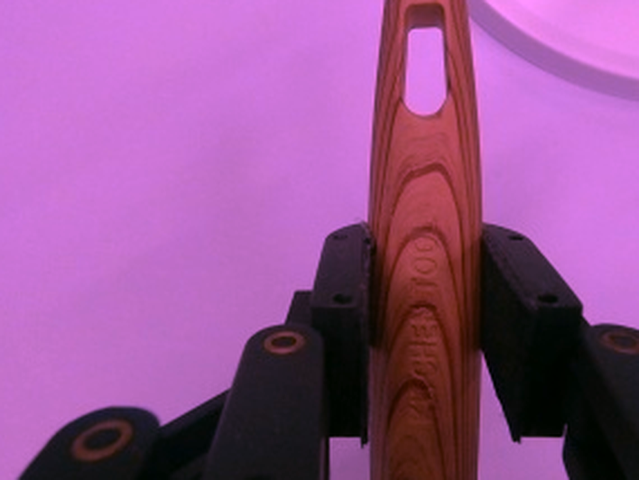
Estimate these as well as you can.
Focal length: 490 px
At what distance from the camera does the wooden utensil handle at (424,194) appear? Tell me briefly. Around 92 mm.
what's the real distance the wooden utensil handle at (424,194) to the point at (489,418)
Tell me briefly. The distance is about 99 mm.
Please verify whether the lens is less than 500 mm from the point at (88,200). Yes
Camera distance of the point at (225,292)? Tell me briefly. Roughly 175 mm.
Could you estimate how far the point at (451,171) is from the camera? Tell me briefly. Looks like 91 mm.
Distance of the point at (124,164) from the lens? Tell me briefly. 193 mm.
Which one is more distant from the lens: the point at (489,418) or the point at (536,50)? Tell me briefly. The more distant is the point at (536,50).
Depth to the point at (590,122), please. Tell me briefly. I'd say 183 mm.
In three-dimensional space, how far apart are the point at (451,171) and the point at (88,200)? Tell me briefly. About 148 mm, straight-line.
